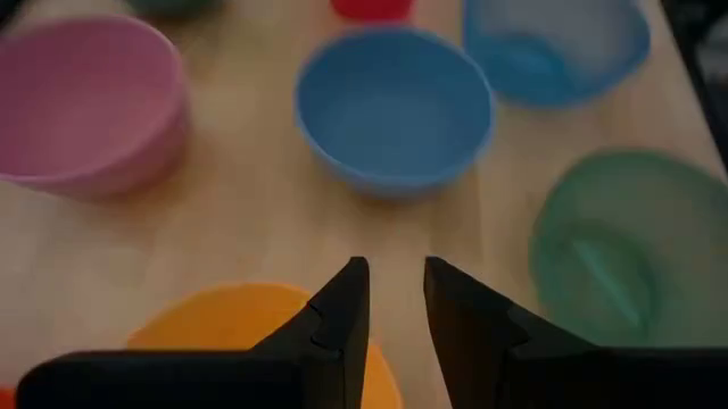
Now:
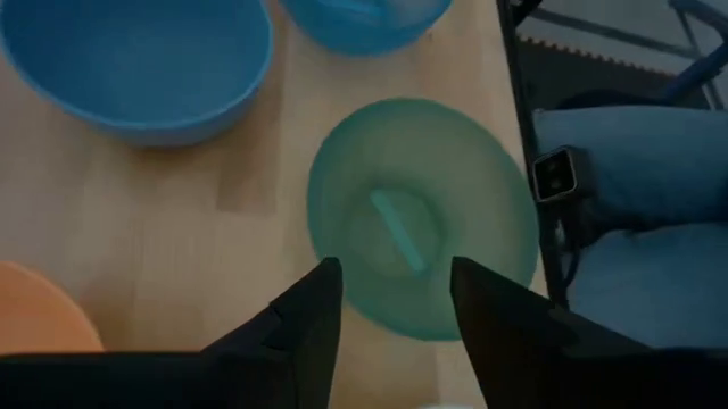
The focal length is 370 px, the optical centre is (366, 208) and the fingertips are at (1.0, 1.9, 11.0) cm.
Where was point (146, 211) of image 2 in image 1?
[374, 261]
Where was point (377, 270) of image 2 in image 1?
[590, 323]
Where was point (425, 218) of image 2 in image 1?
[634, 270]
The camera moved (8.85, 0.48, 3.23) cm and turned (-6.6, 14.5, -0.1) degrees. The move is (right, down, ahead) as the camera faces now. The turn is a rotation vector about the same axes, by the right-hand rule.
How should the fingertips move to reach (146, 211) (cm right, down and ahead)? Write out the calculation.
In image 1: (374, 261)
Lens distortion: small
With the camera's turn undone = (374, 261) rotated by (6.6, -14.5, 0.1) degrees = (279, 219)
Parallax in x = 279 − 146 = 133 px
Pixels from centre = 279 − 366 = -87 px
Depth = (focal length × move right − pixels from centre × move ahead) ÷ parallax = (370 × 8.85 − (-87) × 3.23) ÷ 133 = (3274.5 − (-281.01)) ÷ 133 = 3555.51 ÷ 133 = 26.7 cm
Right of the camera ≈ -16.1 cm
Down from the camera ≈ 0.3 cm
From the fingertips = (right, down, depth) − fingertips = (-16.1, 0.3, 26.7) − (1.0, 1.9, 11.0) = (-17.1, -1.6, 15.7) cm
Between the fingers? no
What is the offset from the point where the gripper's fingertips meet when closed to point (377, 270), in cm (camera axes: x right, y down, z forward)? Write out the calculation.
In image 1: (590, 323)
Lens distortion: small
With the camera's turn undone = (590, 323) rotated by (6.6, -14.5, 0.1) degrees = (473, 268)
Parallax in x = 473 − 377 = 96 px
Pixels from centre = 473 − 366 = 107 px
Depth = (focal length × move right − pixels from centre × move ahead) ÷ parallax = (370 × 8.85 − 107 × 3.23) ÷ 96 = (3274.5 − 345.61) ÷ 96 = 2928.89 ÷ 96 = 30.5 cm
Right of the camera = (x − centre x) × depth ÷ focal length = (377 − 366) × 30.5 ÷ 370 = 0.9 cm
Down from the camera = (y − centre y) × depth ÷ focal length = (270 − 208) × 30.5 ÷ 370 = 5.1 cm
From the fingertips = (right, down, depth) − fingertips = (0.9, 5.1, 30.5) − (1.0, 1.9, 11.0) = (-0.1, 3.2, 19.5) cm
Between the fingers? no
